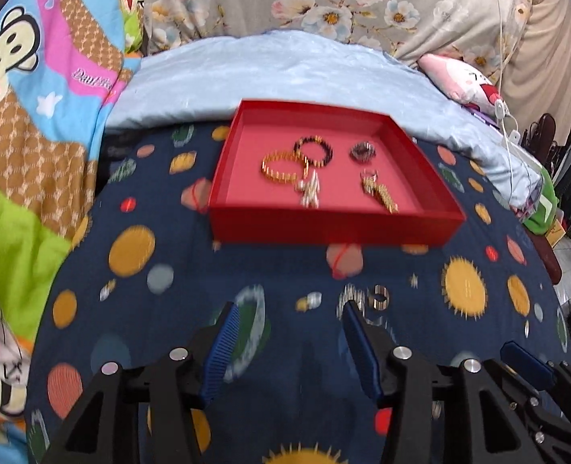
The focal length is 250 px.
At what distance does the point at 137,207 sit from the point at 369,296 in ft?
0.84

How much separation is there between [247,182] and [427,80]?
1.07 meters

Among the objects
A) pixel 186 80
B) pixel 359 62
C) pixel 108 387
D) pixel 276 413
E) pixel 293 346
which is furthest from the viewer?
pixel 359 62

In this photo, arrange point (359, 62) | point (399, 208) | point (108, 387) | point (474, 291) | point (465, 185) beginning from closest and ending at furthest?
point (108, 387) → point (474, 291) → point (399, 208) → point (465, 185) → point (359, 62)

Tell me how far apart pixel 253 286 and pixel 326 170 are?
0.599 feet

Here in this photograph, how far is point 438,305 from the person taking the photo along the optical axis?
0.19 meters

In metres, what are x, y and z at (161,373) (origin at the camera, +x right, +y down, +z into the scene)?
(-0.040, 0.044, 0.062)

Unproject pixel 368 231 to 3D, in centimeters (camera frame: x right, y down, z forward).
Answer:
(7.3, -0.1, 21.2)

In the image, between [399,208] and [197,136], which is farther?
[197,136]

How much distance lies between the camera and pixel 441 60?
738mm

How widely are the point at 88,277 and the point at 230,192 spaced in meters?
0.18

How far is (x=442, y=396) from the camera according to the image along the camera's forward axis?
5.7 cm

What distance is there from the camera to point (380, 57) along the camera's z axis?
0.87m

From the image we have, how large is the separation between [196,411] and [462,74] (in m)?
1.24

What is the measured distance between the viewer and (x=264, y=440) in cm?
11.9

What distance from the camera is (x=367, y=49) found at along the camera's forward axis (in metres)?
0.87

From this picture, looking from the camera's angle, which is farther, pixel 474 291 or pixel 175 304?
pixel 474 291

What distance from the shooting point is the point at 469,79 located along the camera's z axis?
0.66 metres

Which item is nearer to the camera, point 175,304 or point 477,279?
point 175,304

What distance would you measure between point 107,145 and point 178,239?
34.3 centimetres

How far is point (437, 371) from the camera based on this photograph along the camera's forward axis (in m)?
0.06

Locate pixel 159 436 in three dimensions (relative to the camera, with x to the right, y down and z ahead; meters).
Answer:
(-0.031, 0.049, 0.039)

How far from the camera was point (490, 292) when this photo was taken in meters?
0.20
